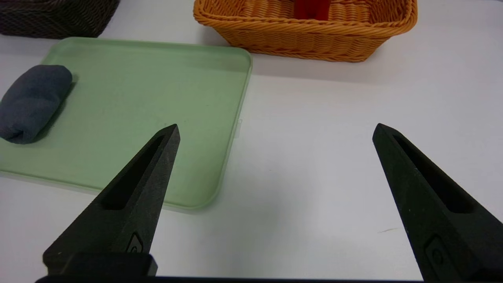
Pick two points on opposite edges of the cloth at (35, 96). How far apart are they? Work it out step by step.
Actual span ~ 13.2 cm
Opposite edges: (3, 138), (60, 65)
Span in pixels = sqrt((60 - 3)**2 + (138 - 65)**2) = 93 px
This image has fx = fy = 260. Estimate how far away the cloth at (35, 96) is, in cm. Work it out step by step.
Depth = focal length * actual span / span in pixels = 260 * 13.2 / 93 = 36.9 cm
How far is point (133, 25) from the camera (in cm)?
49.7
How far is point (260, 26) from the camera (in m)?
0.334
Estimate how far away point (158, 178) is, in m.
0.095
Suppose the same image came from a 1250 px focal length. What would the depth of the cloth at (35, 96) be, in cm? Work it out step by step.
Depth = focal length * actual span / span in pixels = 1250 * 13.2 / 93 = 177.4 cm
